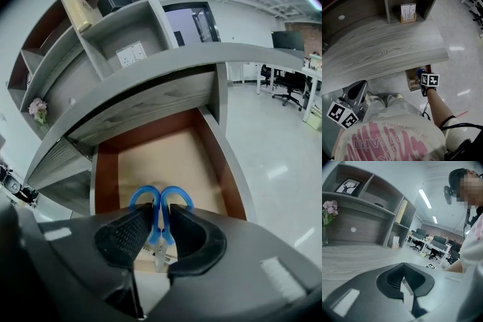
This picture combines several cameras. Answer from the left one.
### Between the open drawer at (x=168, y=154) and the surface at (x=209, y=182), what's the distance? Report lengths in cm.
They're about 8.2 cm apart.

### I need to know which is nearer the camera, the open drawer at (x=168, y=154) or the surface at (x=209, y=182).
the surface at (x=209, y=182)

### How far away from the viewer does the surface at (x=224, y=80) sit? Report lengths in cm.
Maybe 6.7 cm.

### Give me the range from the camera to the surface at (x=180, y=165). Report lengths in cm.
Roughly 15.6 cm from the viewpoint.

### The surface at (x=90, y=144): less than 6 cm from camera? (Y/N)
N.

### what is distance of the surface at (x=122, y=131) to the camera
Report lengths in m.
Approximately 0.135 m.

